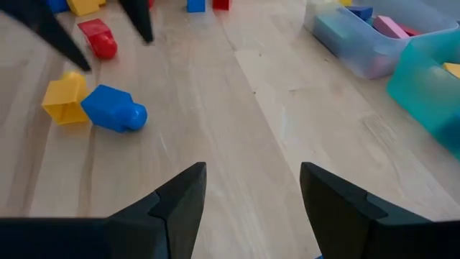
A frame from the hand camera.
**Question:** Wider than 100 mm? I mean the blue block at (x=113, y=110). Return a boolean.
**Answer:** False

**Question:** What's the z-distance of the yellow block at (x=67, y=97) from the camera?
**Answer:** ~236 mm.

